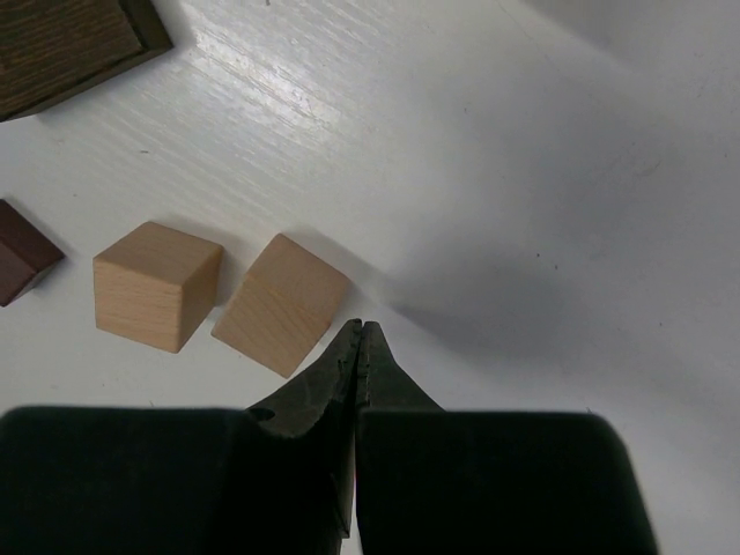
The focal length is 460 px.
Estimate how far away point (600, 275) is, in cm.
15.0
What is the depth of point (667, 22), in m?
0.114
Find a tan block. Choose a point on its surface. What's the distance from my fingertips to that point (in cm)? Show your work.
Where the fingertips would meet: pixel (363, 331), depth ≈ 14.9 cm
Tan block: pixel (157, 276), depth ≈ 14.3 cm
Forward = object depth - fingertip depth = 14.3 - 14.9 = -0.6 cm
Right of the fingertips ≈ -6.5 cm
Down from the fingertips ≈ -1.8 cm
Total distance = sqrt(forward^2 + right^2 + down^2) = sqrt((-0.6)^2 + (-6.5)^2 + (-1.8)^2) = 6.8 cm
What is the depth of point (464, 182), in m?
0.141
